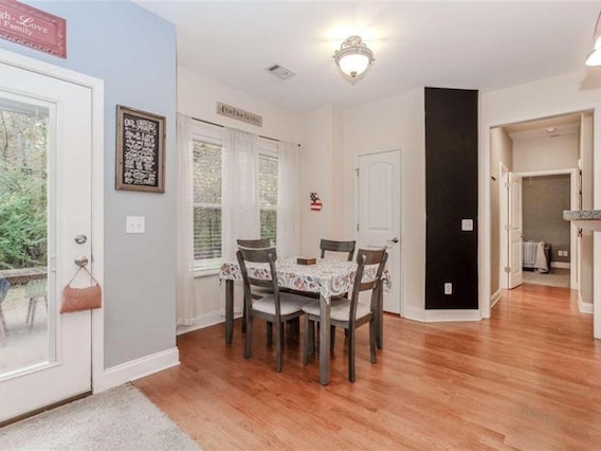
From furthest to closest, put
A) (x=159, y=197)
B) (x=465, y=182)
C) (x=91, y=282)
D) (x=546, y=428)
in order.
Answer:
(x=465, y=182) → (x=159, y=197) → (x=91, y=282) → (x=546, y=428)

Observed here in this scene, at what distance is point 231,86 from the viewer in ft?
12.3

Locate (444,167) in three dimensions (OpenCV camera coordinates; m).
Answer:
(1.70, -0.68, 3.74)

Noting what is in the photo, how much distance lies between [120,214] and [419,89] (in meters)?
3.44

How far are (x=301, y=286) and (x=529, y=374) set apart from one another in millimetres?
1847

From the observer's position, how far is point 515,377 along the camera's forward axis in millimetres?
2344

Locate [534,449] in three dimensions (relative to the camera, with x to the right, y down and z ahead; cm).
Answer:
(119, 114, 161)

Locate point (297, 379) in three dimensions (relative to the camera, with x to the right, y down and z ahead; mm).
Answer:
(-18, 1126, 2343)

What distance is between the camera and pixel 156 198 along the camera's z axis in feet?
8.04

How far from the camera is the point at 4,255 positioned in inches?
72.1

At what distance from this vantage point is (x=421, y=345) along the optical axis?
9.79ft

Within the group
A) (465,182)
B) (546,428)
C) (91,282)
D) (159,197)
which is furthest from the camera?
(465,182)

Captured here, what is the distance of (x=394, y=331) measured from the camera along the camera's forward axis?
3.38 m

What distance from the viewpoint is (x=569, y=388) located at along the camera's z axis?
86.1 inches

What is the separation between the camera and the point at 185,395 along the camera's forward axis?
2132mm

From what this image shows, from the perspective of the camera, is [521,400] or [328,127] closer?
[521,400]

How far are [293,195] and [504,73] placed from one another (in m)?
2.77

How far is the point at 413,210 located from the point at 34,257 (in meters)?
3.59

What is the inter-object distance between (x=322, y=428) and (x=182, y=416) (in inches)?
32.5

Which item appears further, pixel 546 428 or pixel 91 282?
pixel 91 282

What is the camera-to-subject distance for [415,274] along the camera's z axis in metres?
3.90

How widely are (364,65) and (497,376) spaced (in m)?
2.57

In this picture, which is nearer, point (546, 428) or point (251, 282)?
point (546, 428)
